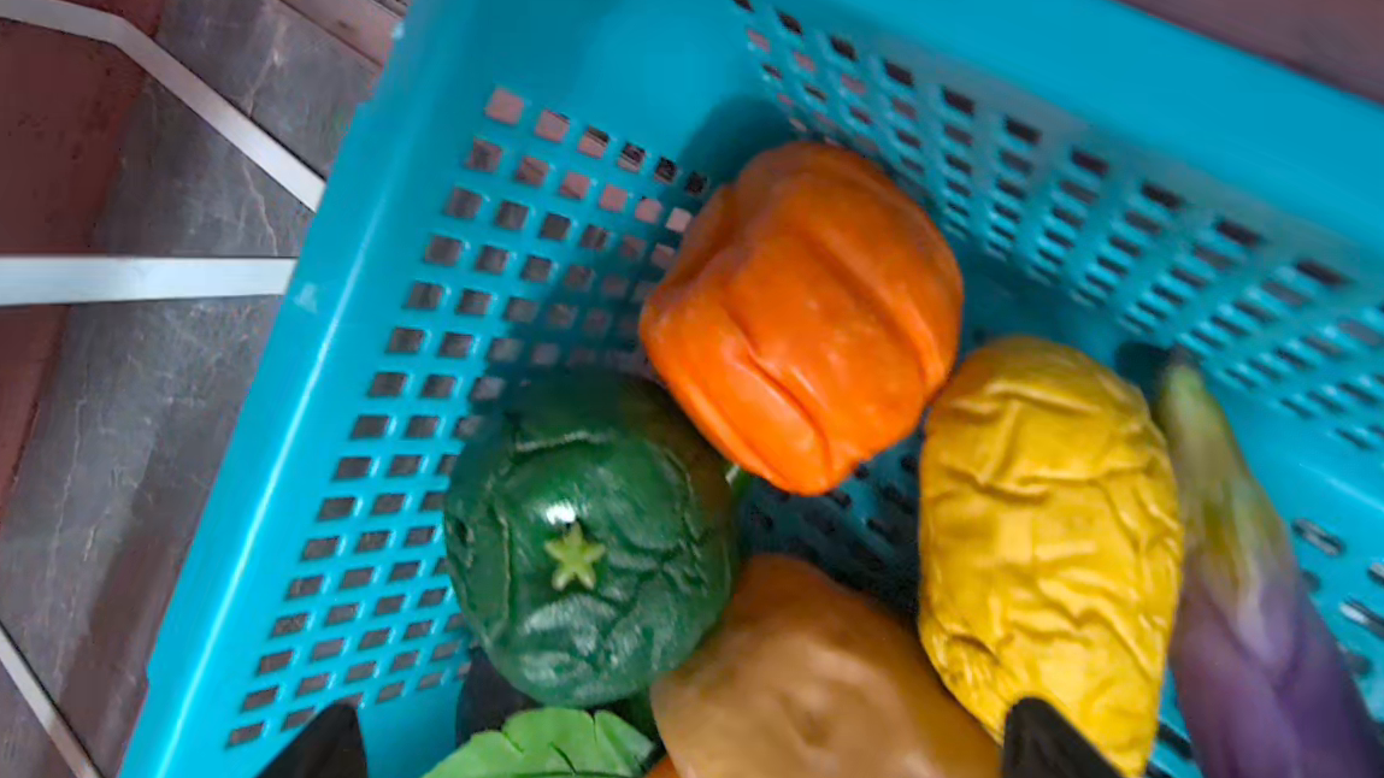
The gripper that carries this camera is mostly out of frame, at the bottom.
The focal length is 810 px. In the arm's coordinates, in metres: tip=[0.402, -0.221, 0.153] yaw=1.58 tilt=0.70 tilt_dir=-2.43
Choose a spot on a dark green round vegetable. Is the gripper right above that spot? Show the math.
Dark green round vegetable: pixel (587, 544)
Spot straight below the gripper: (910, 517)
Gap right in the image ≈ -0.046 m
Gap up in the image ≈ 0.007 m (measured parallel to the ground, though from here the point appears below the landing spot)
Image right, in the arm's axes = (cos(yaw), sin(yaw)) = (cos(1.58), sin(1.58)) = (-0.009, 1.000)
Image up, in the arm's axes = (-sin(yaw), cos(yaw)) = (-1.000, -0.009)
Move = gap right × image right + gap up × image up = -0.046 × (-0.009, 1.000) + 0.007 × (-1.000, -0.009) = (-0.007, -0.046) m
Target = tip + move = (0.402, -0.221) + (-0.007, -0.046) = (0.395, -0.267) m
Distance to move = √((-0.007)² + (-0.046)²) = 0.047 m
Lined up (within 0.02 m)? 0.047 ≥ 0.02, so no
